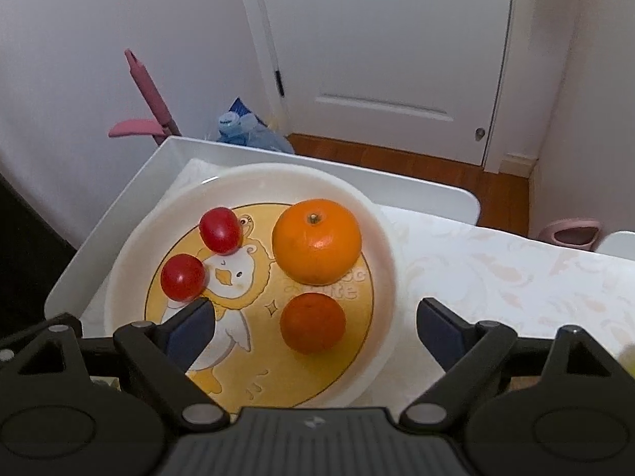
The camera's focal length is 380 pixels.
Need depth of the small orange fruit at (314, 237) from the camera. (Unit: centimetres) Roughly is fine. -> Roughly 23 cm.
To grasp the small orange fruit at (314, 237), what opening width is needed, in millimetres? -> Roughly 56 mm.
